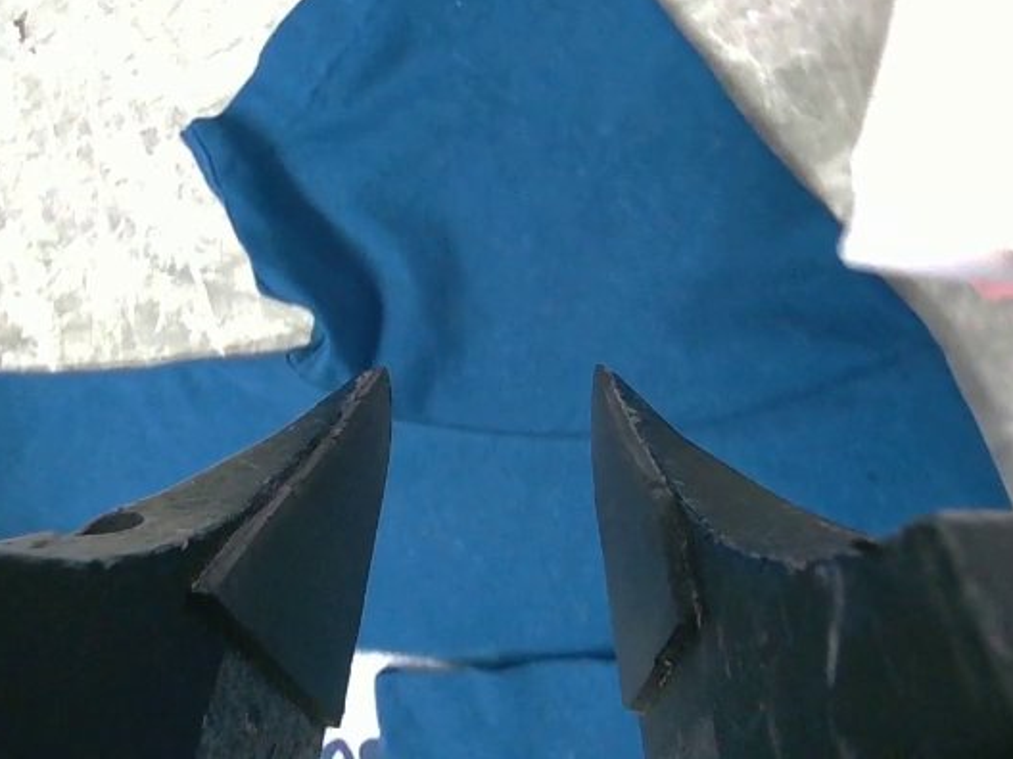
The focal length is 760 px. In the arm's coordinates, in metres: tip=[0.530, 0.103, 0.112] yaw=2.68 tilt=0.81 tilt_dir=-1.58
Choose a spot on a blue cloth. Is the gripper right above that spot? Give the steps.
Blue cloth: at (547, 710)
Where the gripper would land: (625, 311)
Error right in the image ≈ -0.024 m
Error up in the image ≈ -0.146 m
Image right, in the arm's axes = (cos(yaw), sin(yaw)) = (cos(2.68), sin(2.68)) = (-0.895, 0.445)
Image up, in the arm's axes = (-sin(yaw), cos(yaw)) = (-0.445, -0.895)
Move = error right × image right + error up × image up = -0.024 × (-0.895, 0.445) + (-0.146) × (-0.445, -0.895) = (0.086, 0.120) m
Goal = tip + move = (0.530, 0.103) + (0.086, 0.120) = (0.616, 0.223) m
Distance to move = √(0.086² + 0.120²) = 0.148 m
Lined up (within 0.02 m)? 0.148 ≥ 0.02, so no
